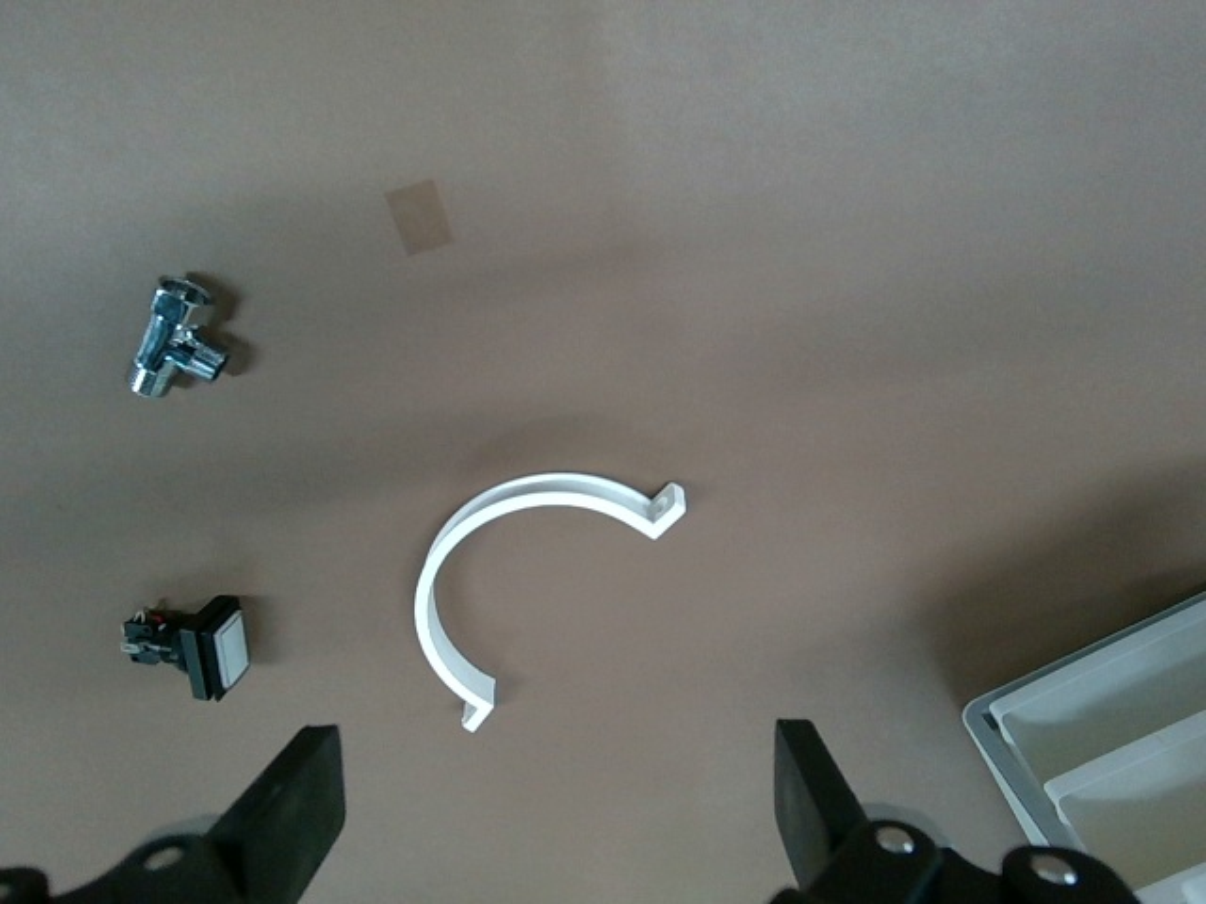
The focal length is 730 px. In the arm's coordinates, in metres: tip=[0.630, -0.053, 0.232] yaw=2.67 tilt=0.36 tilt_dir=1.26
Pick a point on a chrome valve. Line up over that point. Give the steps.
Chrome valve: at (176, 338)
Going straight down, the gripper lands at: (558, 383)
Offset right in the picture ≈ -0.177 m
Offset up in the picture ≈ 0.037 m
Picture right, in the arm's axes = (cos(yaw), sin(yaw)) = (cos(2.67), sin(2.67)) = (-0.891, 0.454)
Picture up, in the arm's axes = (-sin(yaw), cos(yaw)) = (-0.454, -0.891)
Move = offset right × picture right + offset up × picture up = -0.177 × (-0.891, 0.454) + 0.037 × (-0.454, -0.891) = (0.141, -0.113) m
New position = tip + move = (0.630, -0.053) + (0.141, -0.113) = (0.771, -0.166) m
Distance to move = √(0.141² + (-0.113)²) = 0.181 m
Lined up before moving (within 0.02 m)? 0.181 ≥ 0.02, so no
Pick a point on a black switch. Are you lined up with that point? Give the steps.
Black switch: at (198, 648)
Going straight down, the gripper lands at: (558, 383)
Offset right in the picture ≈ -0.202 m
Offset up in the picture ≈ -0.131 m
Picture right, in the arm's axes = (cos(yaw), sin(yaw)) = (cos(2.67), sin(2.67)) = (-0.891, 0.454)
Picture up, in the arm's axes = (-sin(yaw), cos(yaw)) = (-0.454, -0.891)
Move = offset right × picture right + offset up × picture up = -0.202 × (-0.891, 0.454) + (-0.131) × (-0.454, -0.891) = (0.239, 0.025) m
New position = tip + move = (0.630, -0.053) + (0.239, 0.025) = (0.869, -0.028) m
Distance to move = √(0.239² + 0.025²) = 0.240 m
Lined up (within 0.02 m)? 0.240 ≥ 0.02, so no
